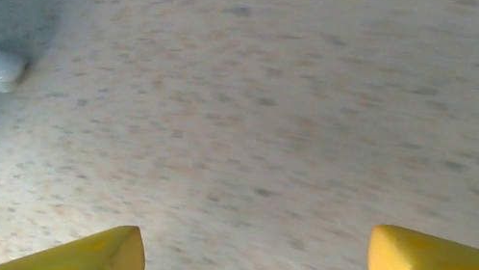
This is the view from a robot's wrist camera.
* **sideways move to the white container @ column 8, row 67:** 12.9 centimeters to the left
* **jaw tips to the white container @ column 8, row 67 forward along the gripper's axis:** 11.7 centimeters
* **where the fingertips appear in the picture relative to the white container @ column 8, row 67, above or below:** below
